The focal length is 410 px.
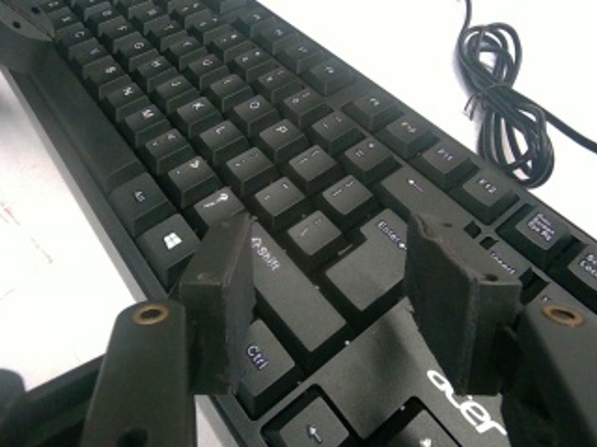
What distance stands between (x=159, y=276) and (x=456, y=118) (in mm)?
155

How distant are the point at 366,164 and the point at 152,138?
85mm

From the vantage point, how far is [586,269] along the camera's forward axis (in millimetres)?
125

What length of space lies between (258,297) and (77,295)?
0.068 m

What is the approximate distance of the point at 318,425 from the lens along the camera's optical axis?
101 mm

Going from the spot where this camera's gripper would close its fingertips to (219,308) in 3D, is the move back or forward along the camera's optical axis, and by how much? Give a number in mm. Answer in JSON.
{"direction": "back", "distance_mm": 42}

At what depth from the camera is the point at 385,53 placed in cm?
22.6

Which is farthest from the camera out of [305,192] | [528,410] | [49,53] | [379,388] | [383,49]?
[383,49]

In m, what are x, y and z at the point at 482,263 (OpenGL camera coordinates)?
(0.035, -0.008, -0.077)

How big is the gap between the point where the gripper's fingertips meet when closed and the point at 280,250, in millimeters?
21

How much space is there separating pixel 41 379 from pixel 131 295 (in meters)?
0.036

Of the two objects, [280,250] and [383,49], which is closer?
[280,250]

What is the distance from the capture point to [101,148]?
156 millimetres

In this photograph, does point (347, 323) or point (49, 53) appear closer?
point (347, 323)

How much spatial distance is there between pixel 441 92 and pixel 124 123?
0.505ft

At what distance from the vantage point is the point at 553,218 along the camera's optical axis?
13.5 centimetres

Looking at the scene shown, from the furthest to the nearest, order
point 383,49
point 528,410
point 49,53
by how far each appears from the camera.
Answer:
point 383,49 → point 49,53 → point 528,410

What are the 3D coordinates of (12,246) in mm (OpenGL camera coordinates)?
(-108, -9, -151)

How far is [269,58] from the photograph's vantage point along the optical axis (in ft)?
0.606

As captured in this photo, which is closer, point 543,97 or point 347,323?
point 347,323

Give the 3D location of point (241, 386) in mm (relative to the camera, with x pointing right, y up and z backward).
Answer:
(-15, -44, -109)

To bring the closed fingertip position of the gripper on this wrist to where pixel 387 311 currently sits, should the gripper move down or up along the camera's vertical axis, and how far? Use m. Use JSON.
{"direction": "down", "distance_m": 0.018}

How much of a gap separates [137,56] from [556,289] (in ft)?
0.631

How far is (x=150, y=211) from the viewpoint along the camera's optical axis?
0.138m

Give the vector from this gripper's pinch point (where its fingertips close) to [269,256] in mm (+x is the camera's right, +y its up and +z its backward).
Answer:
(-17, -2, -16)

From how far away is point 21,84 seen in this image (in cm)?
18.7

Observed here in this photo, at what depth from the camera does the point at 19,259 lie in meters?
0.148
